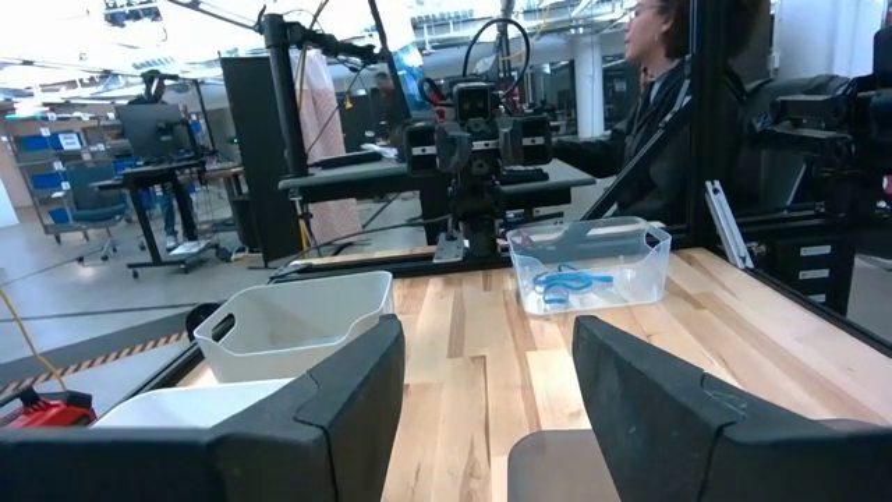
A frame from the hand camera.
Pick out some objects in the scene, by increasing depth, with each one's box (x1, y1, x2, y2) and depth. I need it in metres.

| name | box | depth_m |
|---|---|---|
| white plastic bin | [92, 379, 291, 428] | 0.345 |
| white plastic bin | [195, 272, 393, 382] | 0.577 |
| blue cable | [532, 264, 613, 304] | 0.615 |
| clear plastic bin | [507, 218, 670, 315] | 0.716 |
| black drawer cabinet | [765, 238, 856, 315] | 0.722 |
| red tool | [0, 386, 96, 428] | 1.427 |
| black standing desk | [93, 160, 219, 279] | 3.894 |
| computer monitor | [116, 105, 197, 163] | 3.965 |
| blue office chair | [53, 162, 130, 262] | 4.561 |
| blue storage bin | [31, 172, 64, 190] | 4.668 |
| blue storage bin | [49, 208, 70, 225] | 4.807 |

